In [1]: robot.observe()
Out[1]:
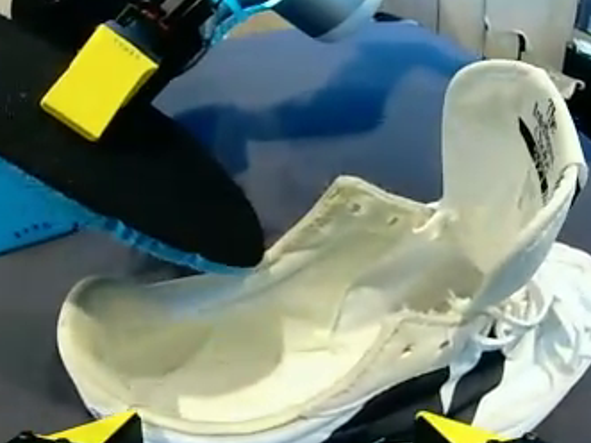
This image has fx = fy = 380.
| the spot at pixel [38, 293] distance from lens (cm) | 27.4 |
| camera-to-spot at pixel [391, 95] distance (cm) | 48.6 |
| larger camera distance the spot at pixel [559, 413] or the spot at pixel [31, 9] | spot at pixel [559, 413] |
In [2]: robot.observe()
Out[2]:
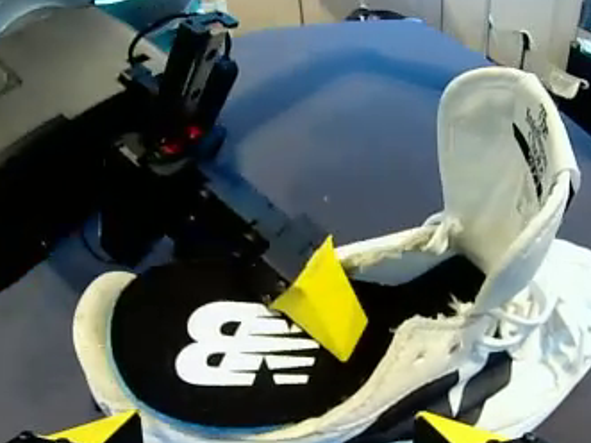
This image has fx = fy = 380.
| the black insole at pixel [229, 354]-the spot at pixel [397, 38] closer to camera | black insole at pixel [229, 354] |
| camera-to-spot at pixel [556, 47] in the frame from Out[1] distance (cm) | 185.8 |
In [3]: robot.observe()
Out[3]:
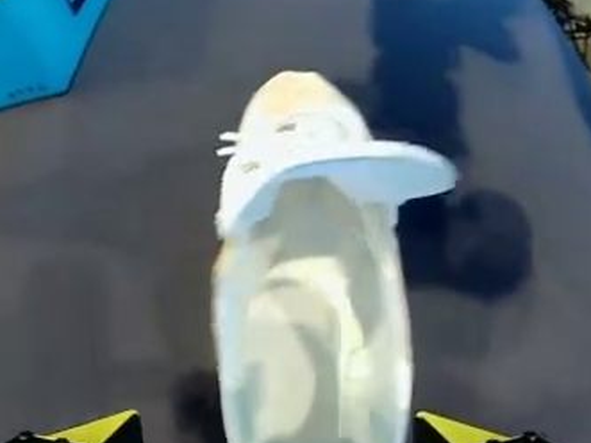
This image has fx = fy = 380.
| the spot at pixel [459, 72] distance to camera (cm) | 34.9 |
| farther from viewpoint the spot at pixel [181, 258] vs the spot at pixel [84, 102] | spot at pixel [84, 102] |
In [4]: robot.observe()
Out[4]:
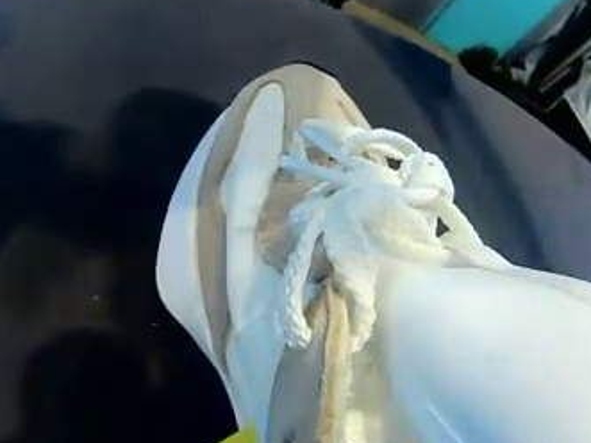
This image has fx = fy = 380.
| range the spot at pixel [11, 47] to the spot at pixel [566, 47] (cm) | 285.2 |
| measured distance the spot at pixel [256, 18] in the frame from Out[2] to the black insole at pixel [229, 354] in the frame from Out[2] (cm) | 230.3 |
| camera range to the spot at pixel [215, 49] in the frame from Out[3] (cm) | 34.1 |
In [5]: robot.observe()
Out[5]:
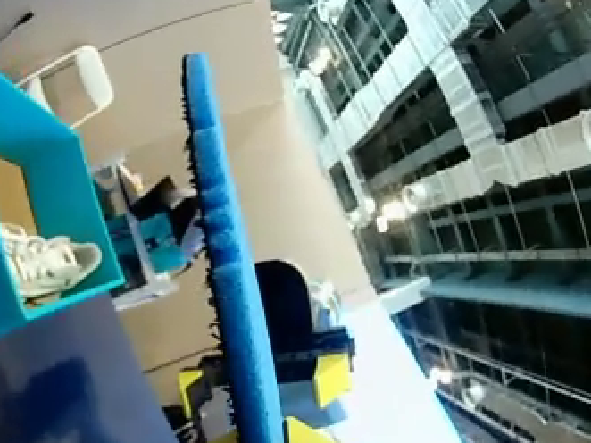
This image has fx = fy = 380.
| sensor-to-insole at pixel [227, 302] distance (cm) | 7.0 |
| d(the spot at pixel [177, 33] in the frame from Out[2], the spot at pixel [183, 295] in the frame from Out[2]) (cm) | 8.5 |
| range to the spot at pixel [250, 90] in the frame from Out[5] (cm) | 262.3 |
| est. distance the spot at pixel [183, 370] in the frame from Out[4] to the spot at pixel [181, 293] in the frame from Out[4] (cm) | 8.1 |
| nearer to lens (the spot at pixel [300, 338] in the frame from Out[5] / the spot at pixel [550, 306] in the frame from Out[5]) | spot at pixel [300, 338] in the frame from Out[5] |
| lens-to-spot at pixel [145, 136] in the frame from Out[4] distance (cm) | 23.6 |
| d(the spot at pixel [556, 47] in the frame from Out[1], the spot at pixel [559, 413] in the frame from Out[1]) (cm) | 264.2 |
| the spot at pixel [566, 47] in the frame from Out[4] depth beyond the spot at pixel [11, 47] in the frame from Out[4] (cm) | 164.7 |
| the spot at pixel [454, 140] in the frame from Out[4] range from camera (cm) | 37.5 |
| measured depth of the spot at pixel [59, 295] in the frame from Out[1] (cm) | 26.9 |
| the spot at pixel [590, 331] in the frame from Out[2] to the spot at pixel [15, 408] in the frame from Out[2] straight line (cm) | 36.8 |
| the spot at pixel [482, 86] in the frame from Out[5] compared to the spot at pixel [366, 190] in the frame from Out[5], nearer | spot at pixel [482, 86] in the frame from Out[5] |
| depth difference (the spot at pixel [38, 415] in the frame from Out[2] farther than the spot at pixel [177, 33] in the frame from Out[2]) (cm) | 10.2 |
